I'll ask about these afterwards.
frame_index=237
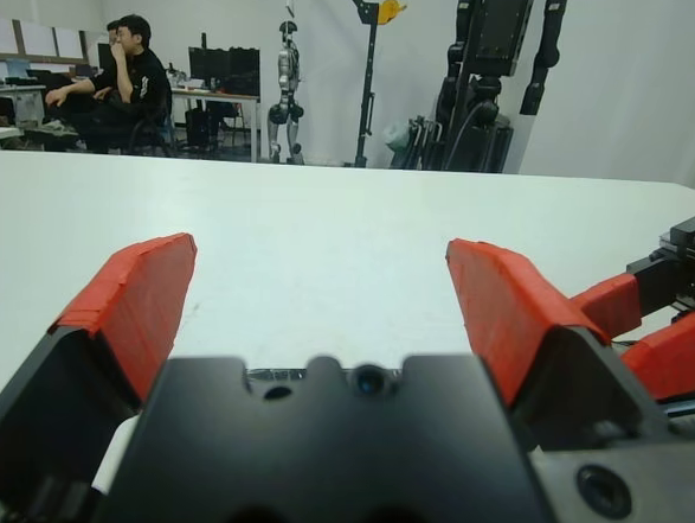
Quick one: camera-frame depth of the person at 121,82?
about 2.22 m
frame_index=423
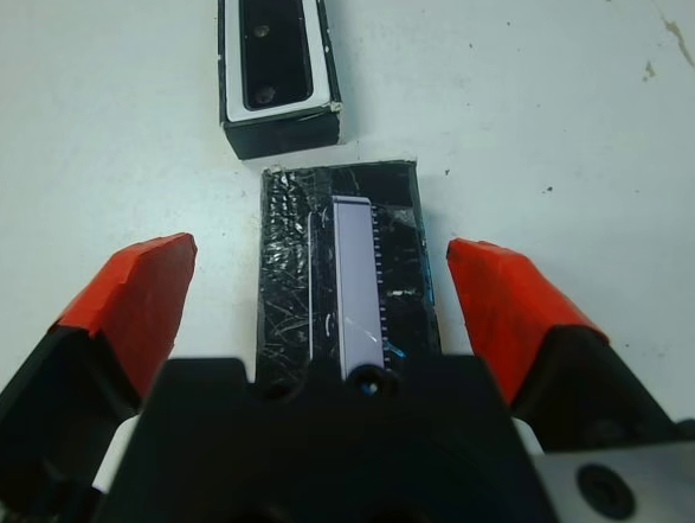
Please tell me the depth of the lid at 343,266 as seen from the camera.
about 0.11 m
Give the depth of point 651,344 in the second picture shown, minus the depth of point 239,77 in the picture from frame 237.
-3.01 m
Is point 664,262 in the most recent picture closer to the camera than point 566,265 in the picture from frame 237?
yes
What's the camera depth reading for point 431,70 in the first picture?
about 2.78 m
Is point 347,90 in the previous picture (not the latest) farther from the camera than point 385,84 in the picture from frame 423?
yes
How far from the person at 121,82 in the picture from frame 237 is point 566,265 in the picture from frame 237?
about 2.73 m
